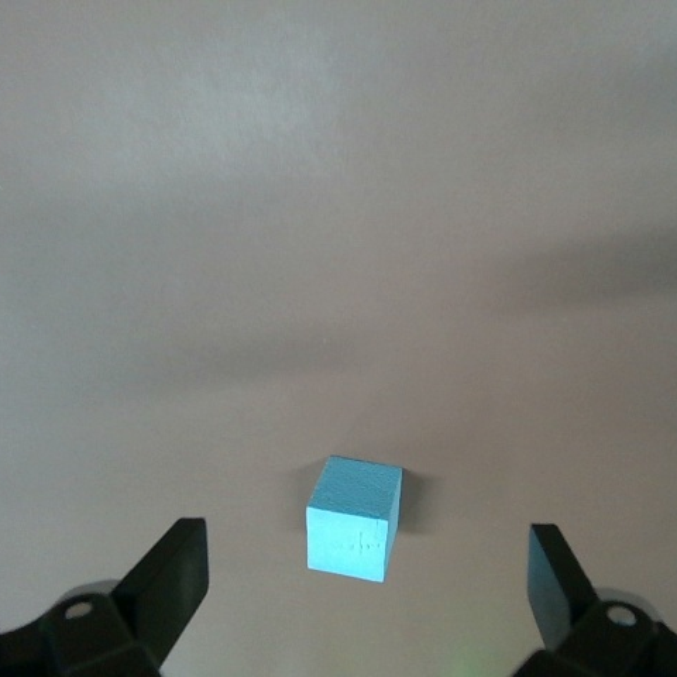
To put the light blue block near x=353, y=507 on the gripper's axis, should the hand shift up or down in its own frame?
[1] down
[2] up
1
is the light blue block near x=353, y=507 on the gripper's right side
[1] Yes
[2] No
2
